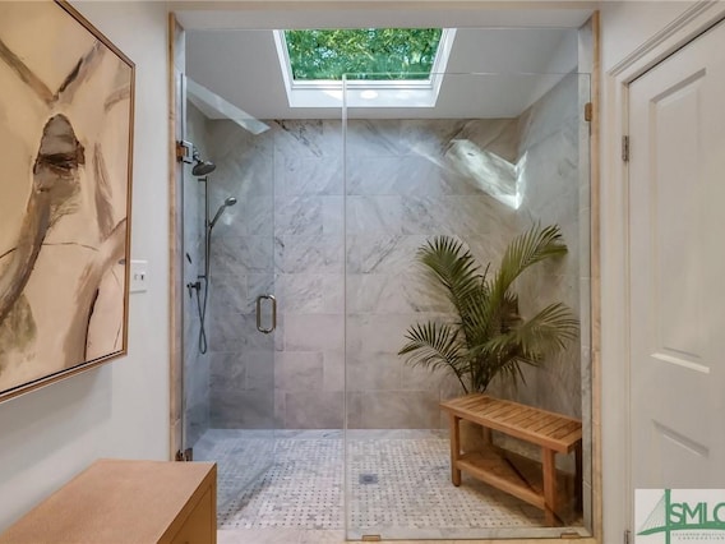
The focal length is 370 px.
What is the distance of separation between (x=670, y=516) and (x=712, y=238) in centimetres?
101

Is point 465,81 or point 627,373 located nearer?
point 627,373

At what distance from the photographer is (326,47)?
2.52 meters

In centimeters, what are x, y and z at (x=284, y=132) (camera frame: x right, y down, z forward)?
(-63, -111, 293)

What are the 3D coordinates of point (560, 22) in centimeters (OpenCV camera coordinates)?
(95, -120, 179)

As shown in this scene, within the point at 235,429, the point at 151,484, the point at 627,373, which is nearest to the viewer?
the point at 151,484

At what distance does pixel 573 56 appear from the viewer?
1989 mm

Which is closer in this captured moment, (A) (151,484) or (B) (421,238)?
(A) (151,484)

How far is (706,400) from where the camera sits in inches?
47.0

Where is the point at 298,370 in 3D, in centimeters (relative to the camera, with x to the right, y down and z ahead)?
(-51, 78, 290)

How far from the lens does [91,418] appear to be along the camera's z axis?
3.90 feet

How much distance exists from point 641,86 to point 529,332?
3.86 feet

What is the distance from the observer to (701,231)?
121cm

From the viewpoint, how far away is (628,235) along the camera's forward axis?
60.5 inches

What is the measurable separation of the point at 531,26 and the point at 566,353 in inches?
64.0

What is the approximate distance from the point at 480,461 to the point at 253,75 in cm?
265

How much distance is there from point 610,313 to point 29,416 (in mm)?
2087

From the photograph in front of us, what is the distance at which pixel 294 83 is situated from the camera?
2.69 m

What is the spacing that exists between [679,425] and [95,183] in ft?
6.70

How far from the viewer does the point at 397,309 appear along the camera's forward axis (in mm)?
2165

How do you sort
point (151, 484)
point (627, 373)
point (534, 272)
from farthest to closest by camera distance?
1. point (534, 272)
2. point (627, 373)
3. point (151, 484)

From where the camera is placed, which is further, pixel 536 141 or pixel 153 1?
pixel 536 141

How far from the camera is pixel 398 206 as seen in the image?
2156 millimetres
